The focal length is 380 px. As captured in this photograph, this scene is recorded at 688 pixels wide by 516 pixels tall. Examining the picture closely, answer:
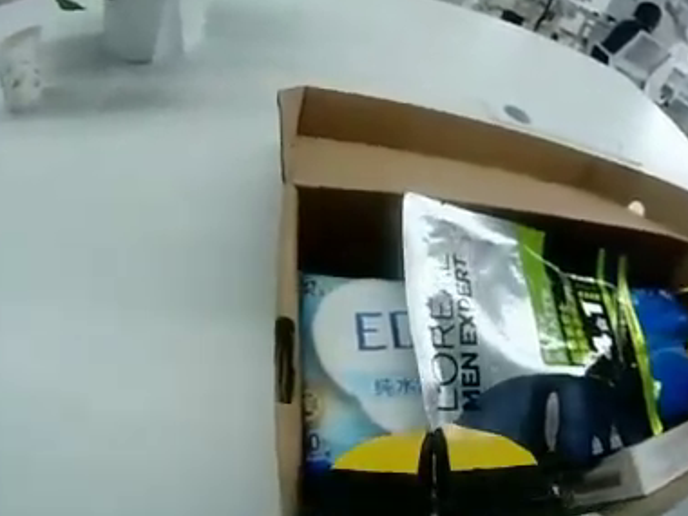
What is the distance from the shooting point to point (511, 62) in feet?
1.914

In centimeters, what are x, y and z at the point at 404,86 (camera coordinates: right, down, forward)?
(6.5, -20.5, 42.2)

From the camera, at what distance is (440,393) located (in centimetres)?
12.8

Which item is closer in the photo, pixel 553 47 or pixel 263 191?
pixel 263 191

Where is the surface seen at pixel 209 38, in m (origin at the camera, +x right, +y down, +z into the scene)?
(-0.196, -0.287, 0.433)

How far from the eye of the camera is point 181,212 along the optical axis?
25.5 centimetres

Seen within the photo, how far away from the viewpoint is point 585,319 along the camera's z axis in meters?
0.158

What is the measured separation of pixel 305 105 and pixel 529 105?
36.1 cm

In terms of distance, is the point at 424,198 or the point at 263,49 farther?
the point at 263,49

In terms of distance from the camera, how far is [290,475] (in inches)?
3.88

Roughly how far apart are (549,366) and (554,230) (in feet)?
0.257

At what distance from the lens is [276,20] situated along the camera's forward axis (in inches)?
19.74

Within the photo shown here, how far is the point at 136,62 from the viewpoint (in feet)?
1.233

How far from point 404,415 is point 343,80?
374 millimetres

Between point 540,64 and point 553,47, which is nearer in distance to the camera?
point 540,64

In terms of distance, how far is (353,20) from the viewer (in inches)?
21.60

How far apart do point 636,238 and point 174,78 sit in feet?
1.484

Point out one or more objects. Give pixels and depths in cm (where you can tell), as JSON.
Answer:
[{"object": "white worktop", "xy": [64, 314]}, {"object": "soft pouch", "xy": [525, 341], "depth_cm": 14.5}, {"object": "open shoe box", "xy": [372, 142]}]
